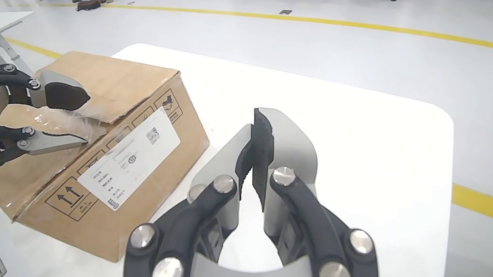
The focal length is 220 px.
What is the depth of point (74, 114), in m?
0.26
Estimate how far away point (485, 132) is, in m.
1.05
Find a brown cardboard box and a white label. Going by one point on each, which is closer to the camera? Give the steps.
Brown cardboard box: pixel (40, 192), depth ~ 20.9 cm
White label: pixel (124, 168), depth ~ 28.2 cm
Comparison: 20.9 < 28.2
Closer: brown cardboard box
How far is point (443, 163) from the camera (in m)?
0.33
